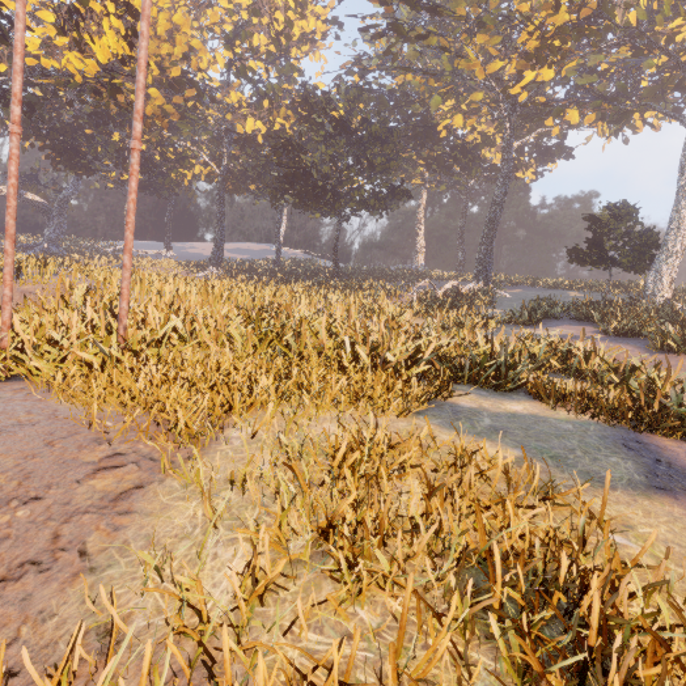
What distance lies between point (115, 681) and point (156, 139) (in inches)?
1975

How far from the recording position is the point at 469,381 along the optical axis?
910cm

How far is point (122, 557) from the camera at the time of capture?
3.21 m

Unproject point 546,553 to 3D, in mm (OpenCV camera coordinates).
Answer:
(1458, 1503, 3222)

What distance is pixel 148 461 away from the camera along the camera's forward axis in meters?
4.46

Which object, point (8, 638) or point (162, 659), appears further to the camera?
point (8, 638)

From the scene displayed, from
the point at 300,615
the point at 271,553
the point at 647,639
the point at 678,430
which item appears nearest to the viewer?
the point at 300,615

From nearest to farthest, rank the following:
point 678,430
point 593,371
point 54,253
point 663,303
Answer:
1. point 678,430
2. point 593,371
3. point 663,303
4. point 54,253

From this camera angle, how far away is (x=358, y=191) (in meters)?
34.4

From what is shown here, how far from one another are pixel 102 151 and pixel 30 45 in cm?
2487

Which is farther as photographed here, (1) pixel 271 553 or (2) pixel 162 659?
(1) pixel 271 553

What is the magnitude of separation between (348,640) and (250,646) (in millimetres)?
576

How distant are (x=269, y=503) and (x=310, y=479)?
20.9 inches

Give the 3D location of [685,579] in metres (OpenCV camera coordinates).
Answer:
(2.52, 1.73, 3.38)

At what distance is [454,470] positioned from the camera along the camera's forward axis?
4.44 m

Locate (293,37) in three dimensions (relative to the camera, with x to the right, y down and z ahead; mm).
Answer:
(-5406, -33295, 43204)

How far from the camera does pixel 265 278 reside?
42.6m

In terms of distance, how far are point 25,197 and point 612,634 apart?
69.6 meters

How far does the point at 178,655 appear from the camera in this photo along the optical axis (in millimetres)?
2085

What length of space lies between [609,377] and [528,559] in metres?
8.92

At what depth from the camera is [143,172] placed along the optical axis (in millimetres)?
43725

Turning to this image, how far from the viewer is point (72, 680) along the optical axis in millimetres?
2160

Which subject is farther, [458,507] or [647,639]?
[458,507]
